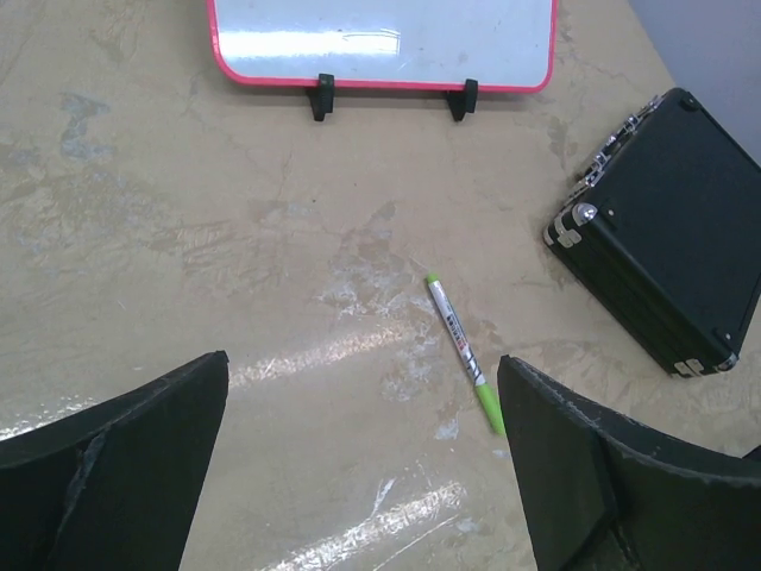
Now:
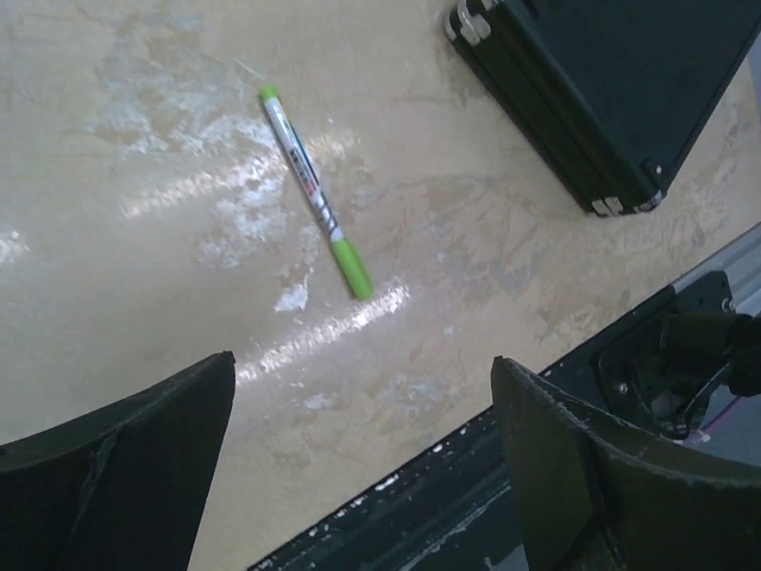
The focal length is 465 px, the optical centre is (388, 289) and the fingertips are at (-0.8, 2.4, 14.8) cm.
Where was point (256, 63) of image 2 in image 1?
[422, 259]
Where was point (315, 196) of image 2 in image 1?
[464, 351]
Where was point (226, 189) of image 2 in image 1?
[402, 342]
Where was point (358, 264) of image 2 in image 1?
[497, 405]
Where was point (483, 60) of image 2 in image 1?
[574, 258]
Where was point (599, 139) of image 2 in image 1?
[674, 312]
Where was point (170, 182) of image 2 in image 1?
[366, 335]
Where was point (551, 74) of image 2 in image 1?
[630, 266]
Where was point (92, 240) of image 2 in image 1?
[314, 373]
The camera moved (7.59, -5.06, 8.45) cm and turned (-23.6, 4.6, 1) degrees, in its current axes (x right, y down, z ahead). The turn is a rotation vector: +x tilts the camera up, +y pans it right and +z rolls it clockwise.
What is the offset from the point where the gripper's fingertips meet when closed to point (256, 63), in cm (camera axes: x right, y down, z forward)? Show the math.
Same point in image 1: (422, 259)
Lens distortion: small
Corrected for the turn = (422, 259) rotated by (23.6, -4.6, -1) degrees = (383, 49)
Disparity in x = 383 − 256 = 127 px
Pixels from centre = 383 − 388 = -5 px
Depth = (focal length × move right − pixels from centre × move ahead) ÷ disparity = (465 × 7.59 − (-5) × 8.45) ÷ 127 = (3529.35 − (-42.25)) ÷ 127 = 3571.6 ÷ 127 = 28.1 cm
Right of the camera ≈ -8.1 cm
Down from the camera ≈ -13.8 cm
Offset = (right, down, depth) − fingertips = (-8.1, -13.8, 28.1) − (-0.8, 2.4, 14.8) = (-7.3, -16.2, 13.3) cm
Between the fingers? no
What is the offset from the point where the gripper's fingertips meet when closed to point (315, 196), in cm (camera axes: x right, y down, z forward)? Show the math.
Same point in image 1: (464, 351)
Lens distortion: small
Corrected for the turn = (464, 351) rotated by (23.6, -4.6, -1) degrees = (427, 155)
Disparity in x = 427 − 315 = 112 px
Pixels from centre = 427 − 388 = 39 px
Depth = (focal length × move right − pixels from centre × move ahead) ÷ disparity = (465 × 7.59 − 39 × 8.45) ÷ 112 = (3529.35 − 329.55) ÷ 112 = 3199.8 ÷ 112 = 28.6 cm
Right of the camera = (x − centre x) × depth ÷ focal length = (315 − 388) × 28.6 ÷ 465 = -4.5 cm
Down from the camera = (y − centre y) × depth ÷ focal length = (196 − 289) × 28.6 ÷ 465 = -5.7 cm
Offset = (right, down, depth) − fingertips = (-4.5, -5.7, 28.6) − (-0.8, 2.4, 14.8) = (-3.7, -8.1, 13.8) cm
Between the fingers? no
